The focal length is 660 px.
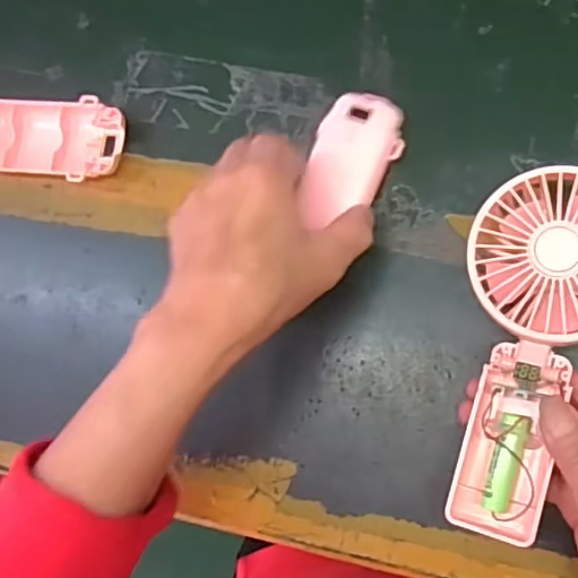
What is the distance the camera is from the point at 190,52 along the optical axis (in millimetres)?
430

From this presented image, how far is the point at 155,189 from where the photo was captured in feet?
1.39

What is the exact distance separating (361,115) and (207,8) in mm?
132

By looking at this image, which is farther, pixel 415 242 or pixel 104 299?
pixel 104 299

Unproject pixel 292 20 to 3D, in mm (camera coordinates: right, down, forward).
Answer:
(4, -163, 412)

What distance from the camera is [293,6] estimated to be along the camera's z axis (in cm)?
41.4

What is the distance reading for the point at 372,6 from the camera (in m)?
0.40

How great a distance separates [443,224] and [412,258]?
0.03 m

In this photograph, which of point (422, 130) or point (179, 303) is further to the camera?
point (422, 130)

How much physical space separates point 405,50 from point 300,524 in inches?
11.04

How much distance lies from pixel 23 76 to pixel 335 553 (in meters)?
0.36

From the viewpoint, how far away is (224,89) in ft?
1.37

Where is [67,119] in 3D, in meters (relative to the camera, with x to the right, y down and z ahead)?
(-0.133, -0.104, 0.438)

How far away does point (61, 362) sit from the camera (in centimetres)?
41.7

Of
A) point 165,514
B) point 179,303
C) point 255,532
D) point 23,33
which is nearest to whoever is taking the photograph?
point 179,303

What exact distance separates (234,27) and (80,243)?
163 millimetres

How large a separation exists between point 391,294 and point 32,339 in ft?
0.72

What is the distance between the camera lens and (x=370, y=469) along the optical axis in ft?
1.18

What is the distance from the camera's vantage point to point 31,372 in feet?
1.38

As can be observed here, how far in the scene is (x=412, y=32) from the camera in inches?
15.29

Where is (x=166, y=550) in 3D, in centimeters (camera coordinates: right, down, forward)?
(-19.7, 43.8, 113.9)

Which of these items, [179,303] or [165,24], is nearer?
[179,303]

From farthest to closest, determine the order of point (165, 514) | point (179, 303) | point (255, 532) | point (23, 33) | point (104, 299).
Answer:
1. point (23, 33)
2. point (104, 299)
3. point (255, 532)
4. point (165, 514)
5. point (179, 303)
